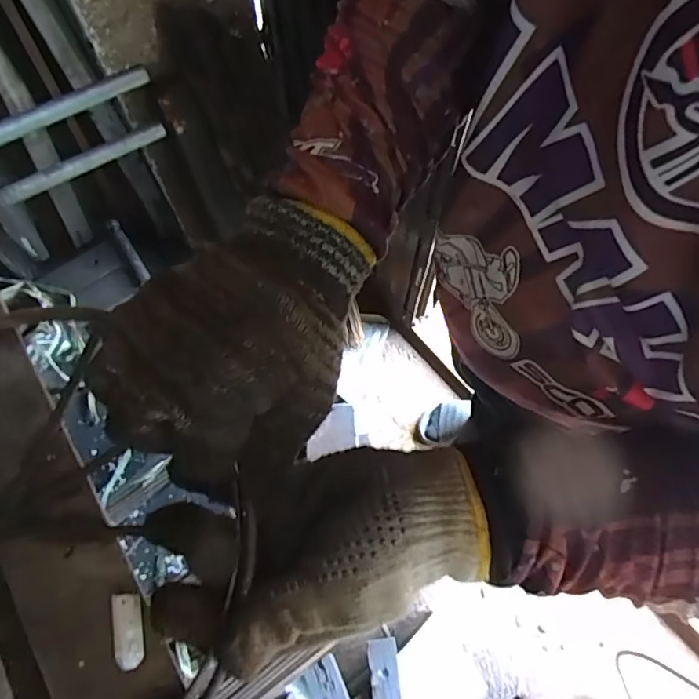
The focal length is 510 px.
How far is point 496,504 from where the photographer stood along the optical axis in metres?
0.27

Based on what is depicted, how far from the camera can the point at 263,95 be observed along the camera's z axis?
1.08 m

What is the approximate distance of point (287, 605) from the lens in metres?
0.23

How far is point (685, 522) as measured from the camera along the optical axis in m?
0.27

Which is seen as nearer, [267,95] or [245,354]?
[245,354]

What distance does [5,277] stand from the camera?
0.92m

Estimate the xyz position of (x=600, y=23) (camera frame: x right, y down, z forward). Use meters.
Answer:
(0.091, -0.118, 0.182)

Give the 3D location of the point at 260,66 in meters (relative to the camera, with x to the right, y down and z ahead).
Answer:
(-0.180, -0.568, 1.008)

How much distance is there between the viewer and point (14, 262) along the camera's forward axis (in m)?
0.89

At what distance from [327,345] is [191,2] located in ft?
2.80

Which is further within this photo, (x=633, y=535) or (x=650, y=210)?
(x=633, y=535)

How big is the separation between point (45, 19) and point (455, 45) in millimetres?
771

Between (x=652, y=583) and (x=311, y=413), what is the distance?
19.4 cm

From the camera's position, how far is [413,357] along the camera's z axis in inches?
50.56

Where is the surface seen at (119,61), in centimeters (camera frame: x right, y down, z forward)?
(-38.4, -48.2, 83.9)

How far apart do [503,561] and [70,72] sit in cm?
96.2

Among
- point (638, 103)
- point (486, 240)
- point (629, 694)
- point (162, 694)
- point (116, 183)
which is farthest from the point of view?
point (116, 183)

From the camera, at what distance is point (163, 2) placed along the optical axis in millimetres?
777

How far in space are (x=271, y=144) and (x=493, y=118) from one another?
110.3 cm

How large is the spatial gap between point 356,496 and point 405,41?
0.23 m

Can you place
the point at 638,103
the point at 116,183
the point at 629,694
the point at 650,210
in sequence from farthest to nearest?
the point at 116,183 > the point at 629,694 > the point at 650,210 > the point at 638,103

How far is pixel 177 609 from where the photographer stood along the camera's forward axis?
0.723 feet

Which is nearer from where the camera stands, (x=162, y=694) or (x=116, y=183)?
(x=162, y=694)
